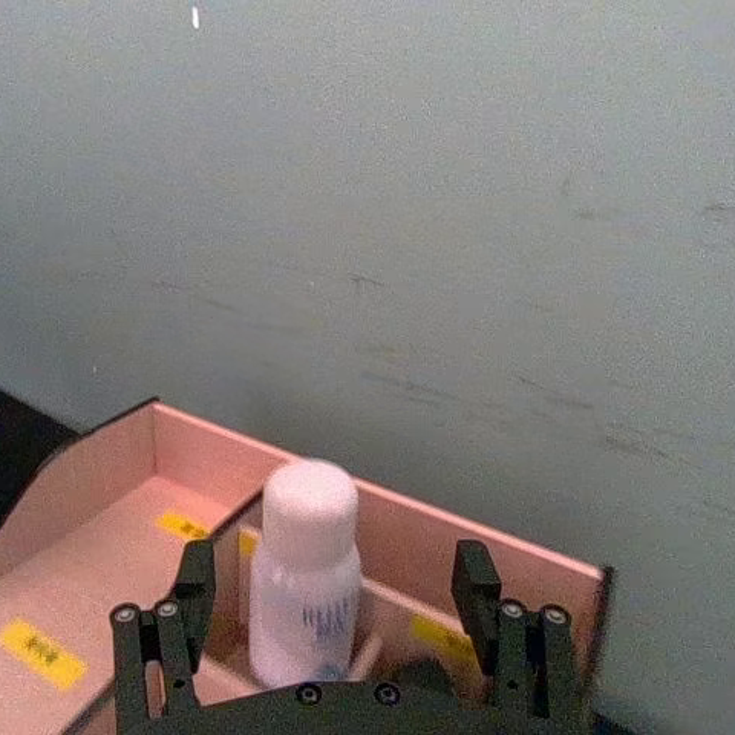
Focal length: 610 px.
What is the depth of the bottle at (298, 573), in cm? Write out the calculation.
Real size ≈ 4.4 cm
Opposite edges: (250, 573), (362, 573)
Size in the image = 362 - 250 = 112 px
Depth = focal length × real size / size in the image = 610 × 4.4 / 112 = 24.0 cm
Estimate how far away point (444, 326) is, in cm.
34.4
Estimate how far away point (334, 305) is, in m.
0.382
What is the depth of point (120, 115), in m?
0.435
